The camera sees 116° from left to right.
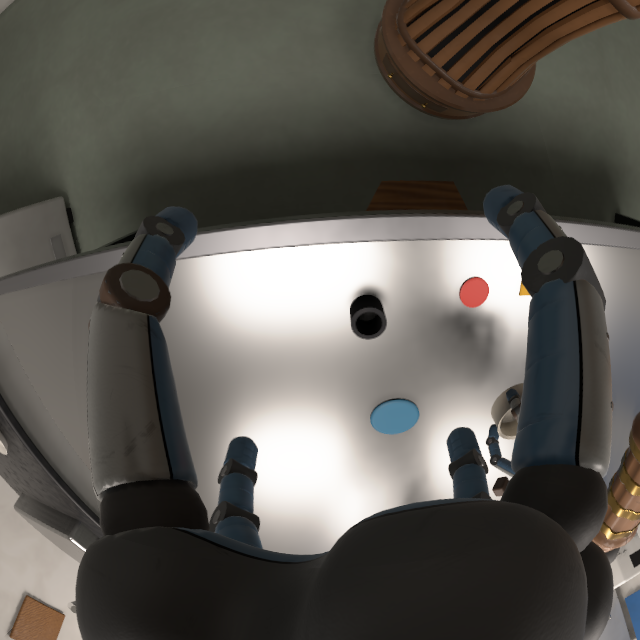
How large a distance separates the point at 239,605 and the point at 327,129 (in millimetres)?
1375

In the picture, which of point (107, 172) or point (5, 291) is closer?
point (5, 291)

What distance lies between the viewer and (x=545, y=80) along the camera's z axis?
0.90 m

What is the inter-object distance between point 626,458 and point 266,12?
1.67 meters

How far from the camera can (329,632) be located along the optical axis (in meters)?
0.02

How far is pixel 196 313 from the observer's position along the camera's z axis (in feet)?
1.79

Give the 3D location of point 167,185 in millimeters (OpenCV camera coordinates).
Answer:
(-708, -624, 1259)

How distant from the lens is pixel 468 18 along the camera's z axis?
21.24 inches

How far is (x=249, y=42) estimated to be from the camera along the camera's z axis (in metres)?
0.95

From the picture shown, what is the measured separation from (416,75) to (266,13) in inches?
29.08

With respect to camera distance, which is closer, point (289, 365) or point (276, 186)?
point (289, 365)

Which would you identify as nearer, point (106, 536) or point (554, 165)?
point (106, 536)

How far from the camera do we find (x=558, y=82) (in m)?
0.88

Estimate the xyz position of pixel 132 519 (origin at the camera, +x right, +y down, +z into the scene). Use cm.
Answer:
(-3.3, 3.5, 4.0)

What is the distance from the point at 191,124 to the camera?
3.693 feet

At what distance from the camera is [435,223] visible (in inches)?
16.23

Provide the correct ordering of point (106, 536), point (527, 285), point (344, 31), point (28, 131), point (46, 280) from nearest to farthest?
point (106, 536) < point (527, 285) < point (46, 280) < point (344, 31) < point (28, 131)

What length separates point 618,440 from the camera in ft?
2.31

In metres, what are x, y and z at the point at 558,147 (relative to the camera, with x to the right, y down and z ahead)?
(1.139, -0.824, 1.045)

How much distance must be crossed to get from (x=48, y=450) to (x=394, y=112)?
2204mm

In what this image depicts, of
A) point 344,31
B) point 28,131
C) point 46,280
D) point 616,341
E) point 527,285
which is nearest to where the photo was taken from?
point 527,285

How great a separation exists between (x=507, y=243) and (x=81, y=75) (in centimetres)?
199.1

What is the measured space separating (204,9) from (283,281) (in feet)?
4.70
